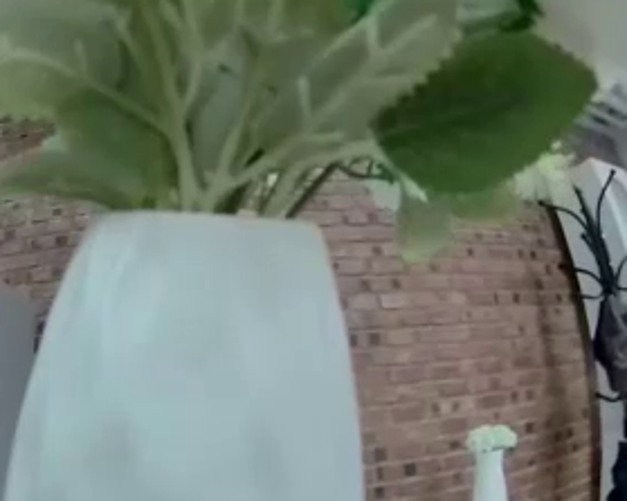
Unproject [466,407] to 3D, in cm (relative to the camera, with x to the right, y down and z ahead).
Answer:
(53.9, 48.0, 110.6)

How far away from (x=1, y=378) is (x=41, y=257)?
19.48 inches

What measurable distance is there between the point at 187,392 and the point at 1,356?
2.785ft

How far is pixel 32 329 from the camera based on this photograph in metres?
0.691

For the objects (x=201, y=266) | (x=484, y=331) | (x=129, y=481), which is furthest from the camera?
(x=484, y=331)

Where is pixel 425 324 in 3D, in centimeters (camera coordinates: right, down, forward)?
(37.9, 22.9, 117.7)

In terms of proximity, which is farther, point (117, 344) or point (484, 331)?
point (484, 331)

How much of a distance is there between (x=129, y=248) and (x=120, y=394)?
27mm

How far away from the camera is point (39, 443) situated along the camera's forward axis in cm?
3.6

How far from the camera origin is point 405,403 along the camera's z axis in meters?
1.044

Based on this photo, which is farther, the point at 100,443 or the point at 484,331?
the point at 484,331

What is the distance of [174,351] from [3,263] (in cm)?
124.6

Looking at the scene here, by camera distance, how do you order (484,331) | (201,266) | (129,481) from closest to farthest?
(129,481), (201,266), (484,331)

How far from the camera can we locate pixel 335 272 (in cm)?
114.9

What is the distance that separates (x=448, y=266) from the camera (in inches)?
51.40

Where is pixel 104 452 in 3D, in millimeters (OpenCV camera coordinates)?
(-29, 29, 37)

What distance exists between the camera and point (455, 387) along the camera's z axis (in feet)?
3.679

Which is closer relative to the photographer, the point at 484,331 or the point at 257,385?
the point at 257,385

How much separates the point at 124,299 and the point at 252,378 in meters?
0.026

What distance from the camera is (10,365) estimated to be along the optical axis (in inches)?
21.72

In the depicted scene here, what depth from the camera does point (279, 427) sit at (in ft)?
0.157

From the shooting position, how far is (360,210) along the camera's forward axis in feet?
4.215
